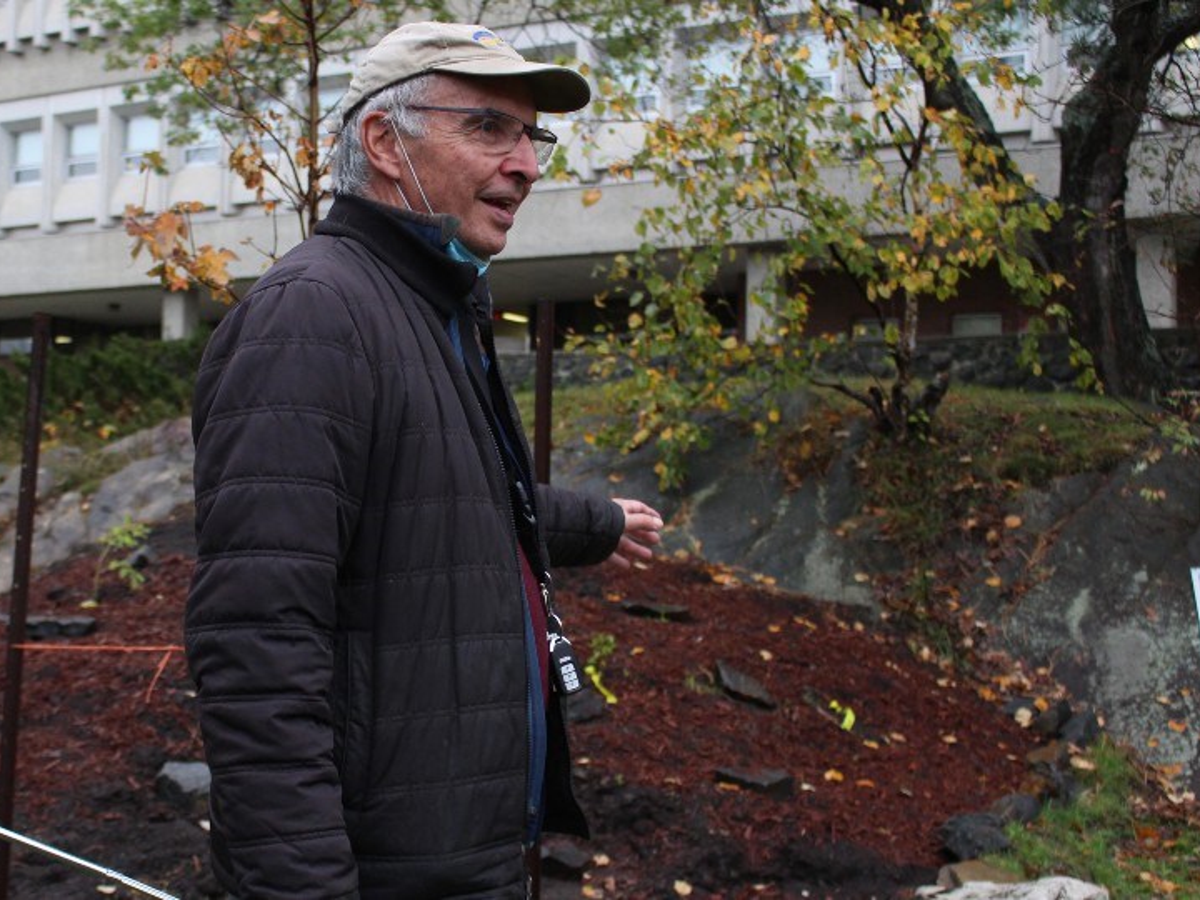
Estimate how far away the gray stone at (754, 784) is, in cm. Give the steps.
Endpoints: (714, 774), (795, 786)
True span ≈ 33.4 cm
Span in pixels = √((795 − 714)² + (786 − 774)²) = 82 px
Focal length ≈ 1370 px
Depth = focal length × true span / span in pixels = 1370 × 33.4 / 82 = 558.0 cm
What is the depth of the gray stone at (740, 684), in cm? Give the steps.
Endpoints: (713, 670), (775, 704)
True span ≈ 33.8 cm
Span in pixels = √((775 − 713)² + (704 − 670)²) = 71 px
Depth = focal length × true span / span in pixels = 1370 × 33.8 / 71 = 652.2 cm
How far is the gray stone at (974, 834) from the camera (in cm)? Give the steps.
Endpoints: (938, 836), (1008, 836)
True span ≈ 26.4 cm
Span in pixels = 1008 − 938 = 70 px
Depth = focal length × true span / span in pixels = 1370 × 26.4 / 70 = 516.7 cm
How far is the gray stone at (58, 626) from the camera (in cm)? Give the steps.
Endpoints: (26, 628), (98, 627)
True span ≈ 37.0 cm
Span in pixels = √((98 − 26)² + (628 − 627)²) = 72 px
Depth = focal length × true span / span in pixels = 1370 × 37.0 / 72 = 704.0 cm
